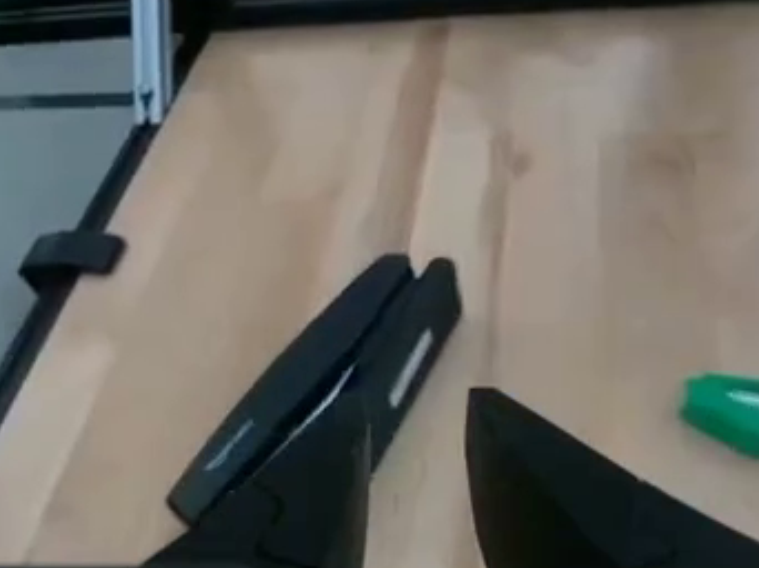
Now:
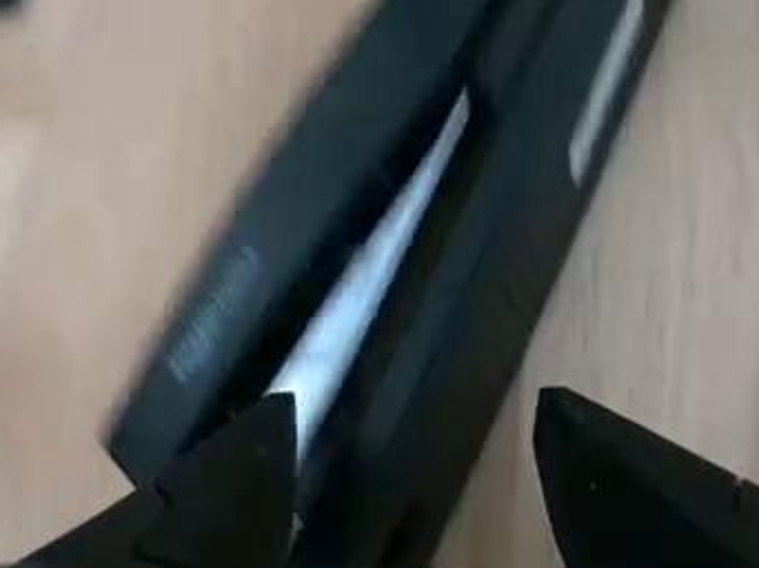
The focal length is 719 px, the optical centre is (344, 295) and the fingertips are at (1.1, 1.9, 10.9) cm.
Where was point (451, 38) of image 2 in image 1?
[345, 343]
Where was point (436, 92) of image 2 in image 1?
[336, 366]
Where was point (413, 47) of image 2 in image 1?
[323, 347]
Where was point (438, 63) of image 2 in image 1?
[338, 353]
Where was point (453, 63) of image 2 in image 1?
[345, 354]
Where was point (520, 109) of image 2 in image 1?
[370, 373]
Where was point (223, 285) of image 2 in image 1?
[236, 433]
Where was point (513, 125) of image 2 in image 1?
[366, 379]
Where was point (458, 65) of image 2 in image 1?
[348, 355]
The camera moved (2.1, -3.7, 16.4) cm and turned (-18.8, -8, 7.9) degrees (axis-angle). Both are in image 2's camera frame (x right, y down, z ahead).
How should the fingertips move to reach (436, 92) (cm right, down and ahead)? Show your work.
Same point in image 1: (336, 366)
Lens distortion: small, but there's too little parallax to triangulate reliably
Estimated depth ≈ 12.3 cm
Right of the camera = (x - centre x) · depth / focal length = (436 - 344) · 12.3 / 719 = 1.6 cm
Down from the camera = (y - centre y) · depth / focal length = (92 - 295) · 12.3 / 719 = -3.5 cm
Offset = (right, down, depth) - fingertips = (1.6, -3.5, 12.3) - (1.1, 1.9, 10.9) = (0.5, -5.4, 1.4) cm
Would the fingertips close on that exact spot? no
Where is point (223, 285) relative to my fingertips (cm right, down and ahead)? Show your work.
Same point in image 1: (236, 433)
Lens distortion: small
Corrected for the turn = (236, 433) rotated by (18.8, 8, -7.9) degrees = (342, 201)
Parallax in x = 342 - 223 = 119 px
Pixels from centre = 342 - 344 = -2 px
Depth = (focal length · move right - pixels from centre · move ahead) / parallax = (719 · 2.1 - (-2) · 16.4) / 119 = (1509.9 - (-32.8)) / 119 = 1542.7 / 119 = 13.0 cm
Right of the camera = (x - centre x) · depth / focal length = (223 - 344) · 13.0 / 719 = -2.2 cm
Down from the camera = (y - centre y) · depth / focal length = (285 - 295) · 13.0 / 719 = -0.2 cm
Offset = (right, down, depth) - fingertips = (-2.2, -0.2, 13.0) - (1.1, 1.9, 10.9) = (-3.3, -2.1, 2.1) cm
Would the fingertips close on that exact spot? no
